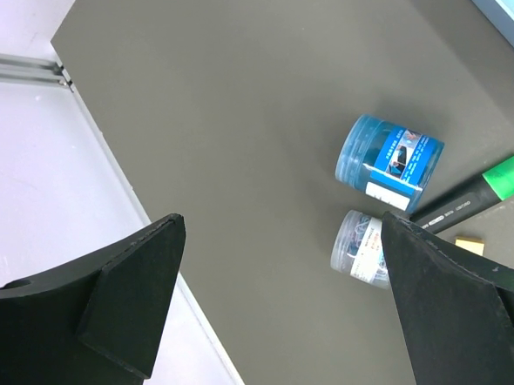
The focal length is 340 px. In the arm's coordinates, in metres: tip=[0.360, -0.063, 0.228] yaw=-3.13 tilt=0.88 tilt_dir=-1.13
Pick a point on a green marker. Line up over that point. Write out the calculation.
Green marker: at (483, 192)
Spot straight below the gripper: (364, 184)
Gap right in the picture ≈ 0.089 m
Gap up in the picture ≈ -0.007 m
Picture right, in the arm's axes = (cos(yaw), sin(yaw)) = (cos(-3.13), sin(-3.13)) = (-1.000, -0.012)
Picture up, in the arm's axes = (-sin(yaw), cos(yaw)) = (0.012, -1.000)
Move = gap right × picture right + gap up × picture up = 0.089 × (-1.000, -0.012) + (-0.007) × (0.012, -1.000) = (-0.089, 0.006) m
Target = tip + move = (0.360, -0.063) + (-0.089, 0.006) = (0.271, -0.057) m
Distance to move = √((-0.089)² + 0.006²) = 0.089 m
Lined up before moving (within 0.02 m)? 0.089 ≥ 0.02, so no
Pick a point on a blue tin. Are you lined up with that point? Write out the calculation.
Blue tin: at (390, 161)
Spot straight below the gripper: (364, 184)
Gap right in the picture ≈ 0.021 m
Gap up in the picture ≈ 0.020 m
Picture right, in the arm's axes = (cos(yaw), sin(yaw)) = (cos(-3.13), sin(-3.13)) = (-1.000, -0.012)
Picture up, in the arm's axes = (-sin(yaw), cos(yaw)) = (0.012, -1.000)
Move = gap right × picture right + gap up × picture up = 0.021 × (-1.000, -0.012) + 0.020 × (0.012, -1.000) = (-0.021, -0.020) m
Target = tip + move = (0.360, -0.063) + (-0.021, -0.020) = (0.339, -0.083) m
Distance to move = √((-0.021)² + (-0.020)²) = 0.029 m
Lined up (within 0.02 m)? 0.029 ≥ 0.02, so no
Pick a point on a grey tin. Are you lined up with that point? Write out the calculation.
Grey tin: at (366, 248)
Spot straight below the gripper: (364, 184)
Gap right in the picture ≈ 0.000 m
Gap up in the picture ≈ -0.056 m
Picture right, in the arm's axes = (cos(yaw), sin(yaw)) = (cos(-3.13), sin(-3.13)) = (-1.000, -0.012)
Picture up, in the arm's axes = (-sin(yaw), cos(yaw)) = (0.012, -1.000)
Move = gap right × picture right + gap up × picture up = 0.000 × (-1.000, -0.012) + (-0.056) × (0.012, -1.000) = (-0.001, 0.056) m
Target = tip + move = (0.360, -0.063) + (-0.001, 0.056) = (0.359, -0.007) m
Distance to move = √((-0.001)² + 0.056²) = 0.056 m
Lined up (within 0.02 m)? 0.056 ≥ 0.02, so no
